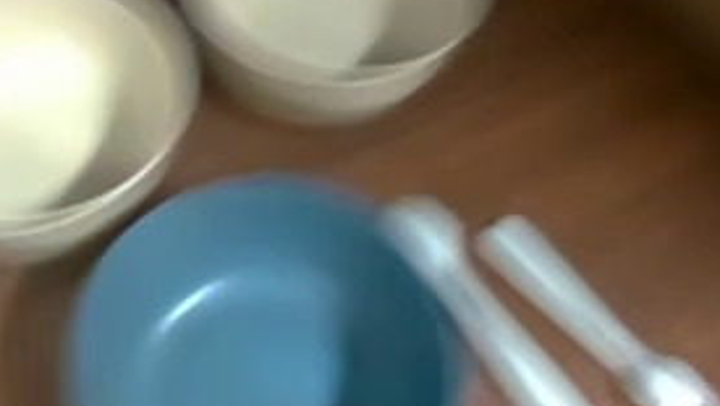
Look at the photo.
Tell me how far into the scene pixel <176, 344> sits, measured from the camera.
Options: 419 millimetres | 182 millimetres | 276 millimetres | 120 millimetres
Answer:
419 millimetres
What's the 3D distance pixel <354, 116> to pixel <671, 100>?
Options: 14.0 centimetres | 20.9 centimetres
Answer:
20.9 centimetres
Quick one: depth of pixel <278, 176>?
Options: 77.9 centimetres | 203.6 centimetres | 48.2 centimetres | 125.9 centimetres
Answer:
48.2 centimetres
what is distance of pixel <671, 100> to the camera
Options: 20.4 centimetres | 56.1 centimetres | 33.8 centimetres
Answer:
56.1 centimetres
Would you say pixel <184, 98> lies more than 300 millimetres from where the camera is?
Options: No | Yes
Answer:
Yes
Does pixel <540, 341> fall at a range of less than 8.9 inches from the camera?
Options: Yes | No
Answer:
No
